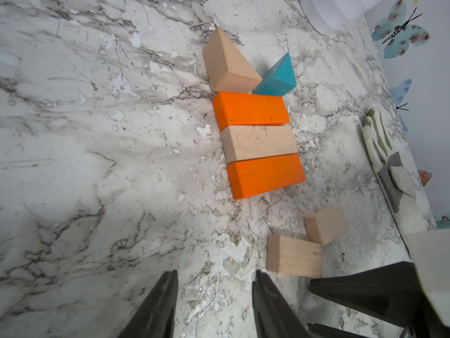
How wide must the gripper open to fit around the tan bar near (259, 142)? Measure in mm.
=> 29 millimeters, roughly.
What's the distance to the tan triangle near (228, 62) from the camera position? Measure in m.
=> Estimated at 0.156 meters.
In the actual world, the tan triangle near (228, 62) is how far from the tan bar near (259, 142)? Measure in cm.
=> The distance is about 6.9 centimeters.
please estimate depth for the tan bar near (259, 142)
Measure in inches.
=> About 6.9 inches.
